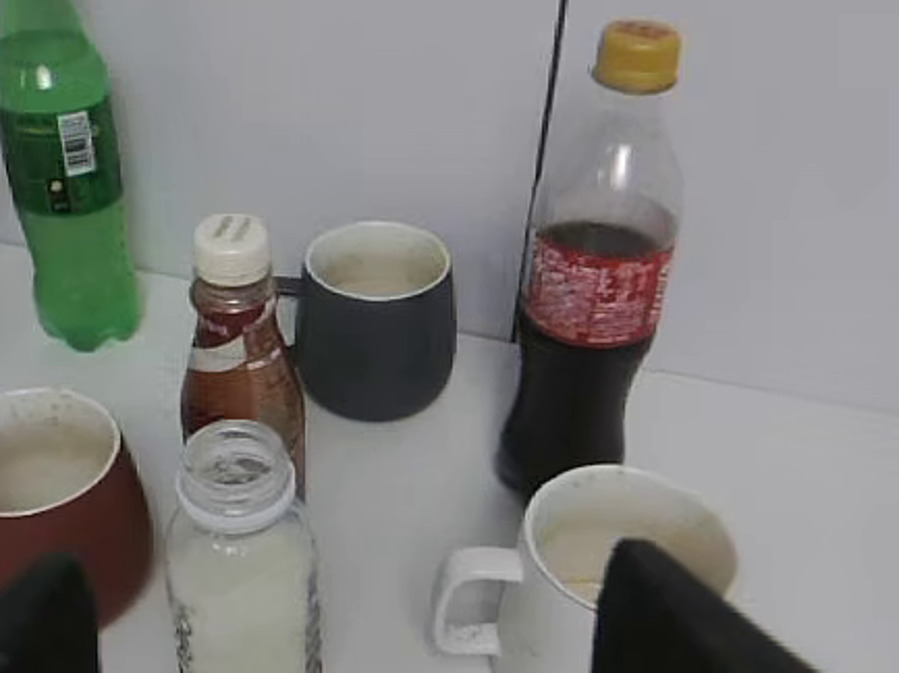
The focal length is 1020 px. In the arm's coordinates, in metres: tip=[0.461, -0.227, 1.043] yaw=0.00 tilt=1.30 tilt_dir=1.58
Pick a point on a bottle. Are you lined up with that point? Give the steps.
Bottle: at (46, 69)
Spot straight below the gripper: below the picture
Error right in the picture ~ -0.139 m
Error up in the picture ~ 0.406 m
Picture right, in the arm's axes = (cos(yaw), sin(yaw)) = (cos(0.00), sin(0.00)) = (1.000, 0.000)
Picture up, in the arm's axes = (-sin(yaw), cos(yaw)) = (0.000, 1.000)
Move = error right * picture right + error up * picture up = -0.139 * (1.000, 0.000) + 0.406 * (0.000, 1.000) = (-0.139, 0.406) m
Target = tip + move = (0.461, -0.227) + (-0.139, 0.406) = (0.322, 0.179) m
Length of the move = sqrt((-0.139)**2 + 0.406**2) = 0.429 m
Lined up (within 0.02 m)? 0.429 >= 0.02, so no
